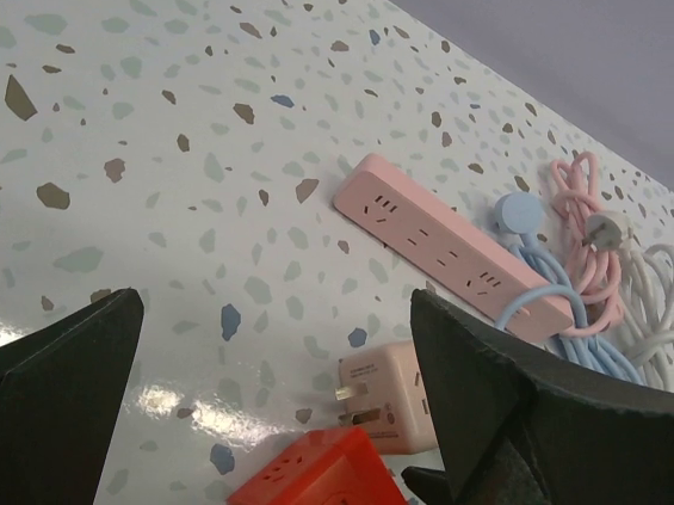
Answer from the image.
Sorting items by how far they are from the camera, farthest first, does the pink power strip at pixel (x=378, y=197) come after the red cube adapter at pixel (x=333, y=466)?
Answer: No
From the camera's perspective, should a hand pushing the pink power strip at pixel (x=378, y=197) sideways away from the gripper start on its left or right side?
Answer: Left
